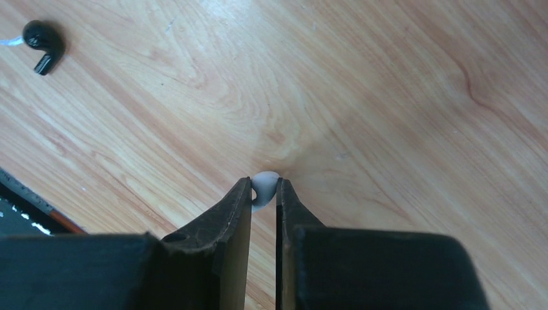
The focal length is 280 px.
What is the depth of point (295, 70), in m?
0.13
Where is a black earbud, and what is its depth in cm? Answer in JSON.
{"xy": [44, 40], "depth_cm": 14.3}
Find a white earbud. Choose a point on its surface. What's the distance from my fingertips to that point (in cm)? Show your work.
Where the fingertips would meet: pixel (260, 187), depth ≈ 14.9 cm
White earbud: pixel (265, 180), depth ≈ 14.9 cm
Ahead = object depth − fingertip depth = 14.9 − 14.9 = 0.0 cm
Right of the fingertips ≈ 0.3 cm
Down from the fingertips ≈ -0.3 cm
Total distance = √(ahead² + right² + down²) = √(0.0² + 0.3² + (-0.3)²) = 0.4 cm
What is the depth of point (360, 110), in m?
0.13
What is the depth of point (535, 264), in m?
0.15
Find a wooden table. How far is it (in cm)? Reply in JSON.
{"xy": [388, 97], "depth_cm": 12.7}
